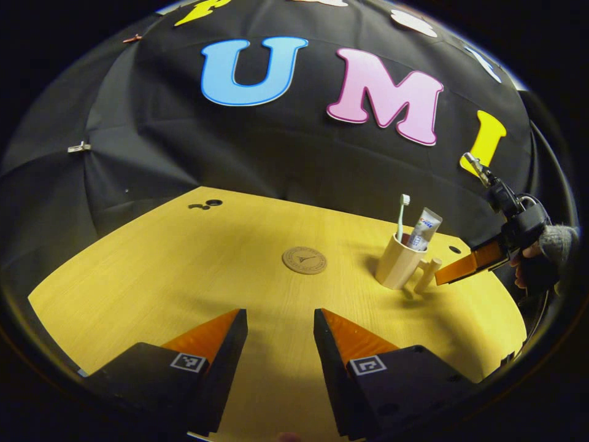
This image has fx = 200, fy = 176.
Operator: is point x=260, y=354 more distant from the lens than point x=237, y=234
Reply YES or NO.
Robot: NO
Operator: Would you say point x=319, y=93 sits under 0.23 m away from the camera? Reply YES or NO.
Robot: NO
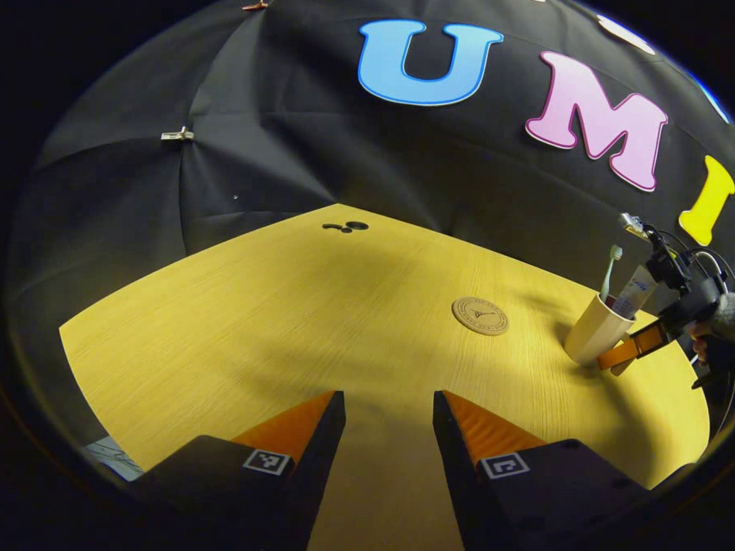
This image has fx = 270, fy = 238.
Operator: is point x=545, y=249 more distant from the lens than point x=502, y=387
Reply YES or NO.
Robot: YES
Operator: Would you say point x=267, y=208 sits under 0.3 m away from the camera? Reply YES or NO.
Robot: NO
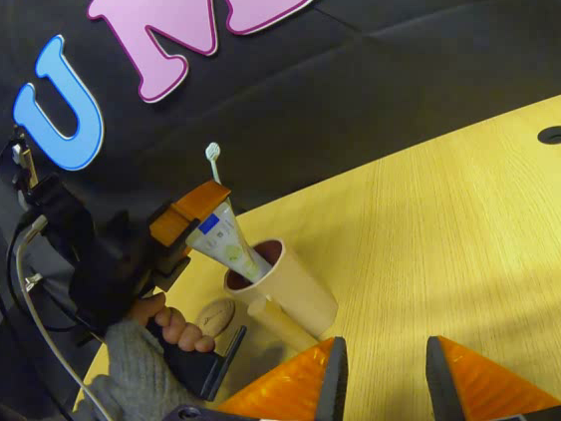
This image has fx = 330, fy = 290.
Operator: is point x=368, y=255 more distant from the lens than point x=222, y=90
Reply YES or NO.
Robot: NO
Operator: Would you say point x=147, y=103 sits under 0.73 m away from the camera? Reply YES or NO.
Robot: YES
